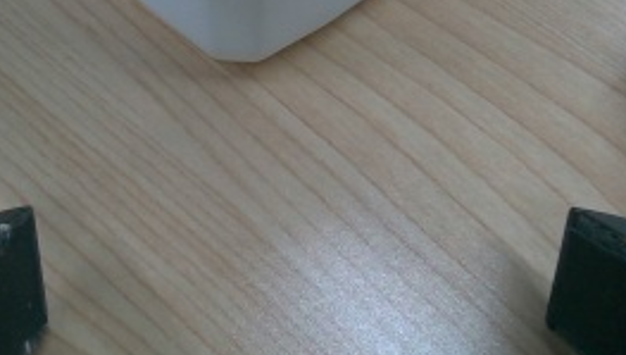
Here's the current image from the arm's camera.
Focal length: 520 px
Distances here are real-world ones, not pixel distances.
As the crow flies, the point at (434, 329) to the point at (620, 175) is 56 mm.
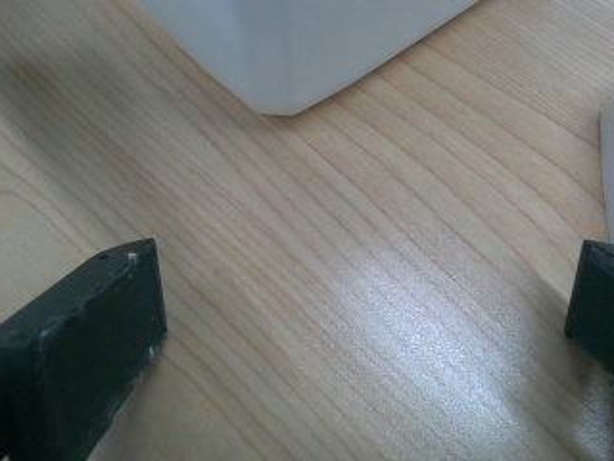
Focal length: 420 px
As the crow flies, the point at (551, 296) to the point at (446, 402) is 37 mm.
